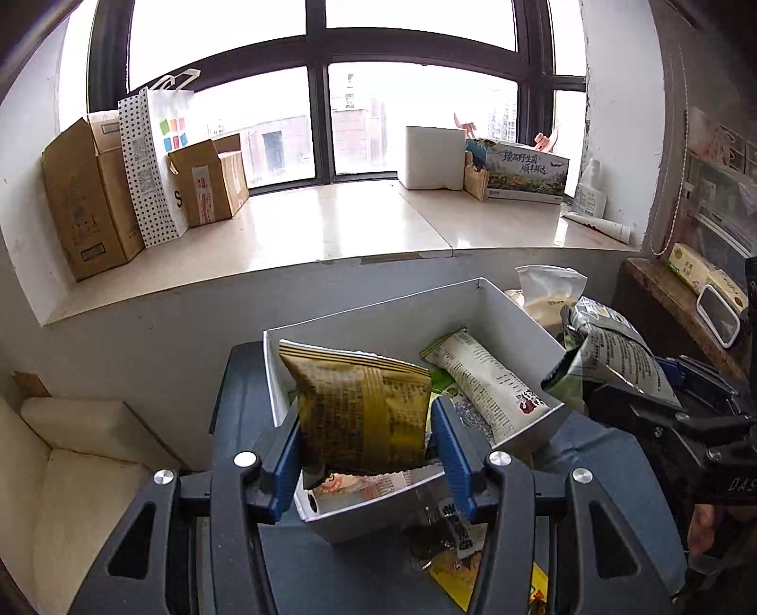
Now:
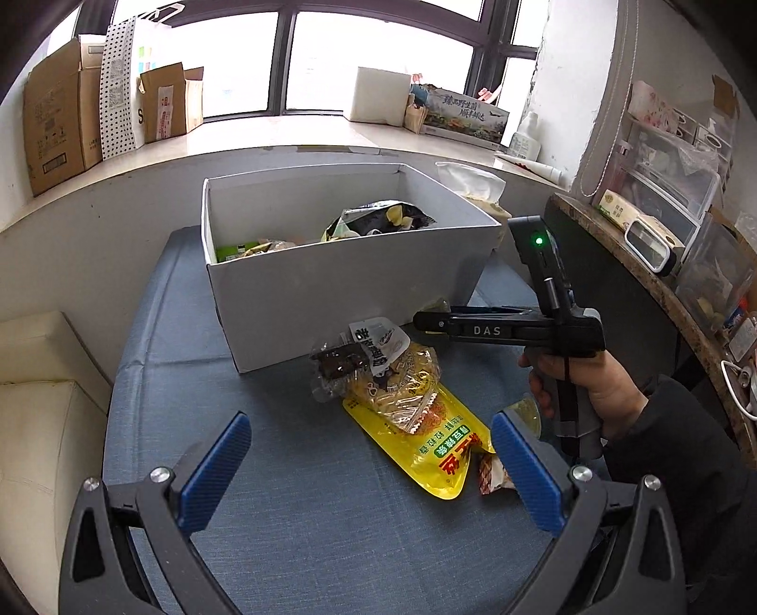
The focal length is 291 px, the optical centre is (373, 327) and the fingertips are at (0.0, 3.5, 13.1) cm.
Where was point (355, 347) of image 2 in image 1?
[442, 526]
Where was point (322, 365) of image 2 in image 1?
[412, 543]
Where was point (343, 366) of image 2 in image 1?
[432, 550]
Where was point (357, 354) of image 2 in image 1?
[445, 540]
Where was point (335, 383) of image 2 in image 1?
[423, 562]
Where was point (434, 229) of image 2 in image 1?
[527, 425]
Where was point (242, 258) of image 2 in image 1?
[339, 510]
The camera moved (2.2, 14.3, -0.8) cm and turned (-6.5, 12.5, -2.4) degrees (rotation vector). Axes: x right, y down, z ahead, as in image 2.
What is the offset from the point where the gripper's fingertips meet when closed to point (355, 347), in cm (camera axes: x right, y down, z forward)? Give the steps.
In image 1: (442, 526)
Lens distortion: too large to triangulate
Depth ~ 25.4 cm
Right of the camera = (x - centre x) * depth / focal length = (355 - 373) * 25.4 / 291 = -1.6 cm
Down from the camera = (y - centre y) * depth / focal length = (347 - 327) * 25.4 / 291 = 1.7 cm
Offset = (right, down, depth) - fingertips = (-1.6, 1.7, 25.4) - (0.0, 3.5, 13.1) = (-1.6, -1.8, 12.3) cm
Is that point where the fingertips would close? no
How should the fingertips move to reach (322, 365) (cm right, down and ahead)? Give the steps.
In image 1: (412, 543)
Lens distortion: too large to triangulate
Depth ~ 24.1 cm
Right of the camera = (x - centre x) * depth / focal length = (322 - 373) * 24.1 / 291 = -4.2 cm
Down from the camera = (y - centre y) * depth / focal length = (365 - 327) * 24.1 / 291 = 3.1 cm
Offset = (right, down, depth) - fingertips = (-4.2, 3.1, 24.1) - (0.0, 3.5, 13.1) = (-4.2, -0.4, 11.0) cm
Is that point where the fingertips would close? no
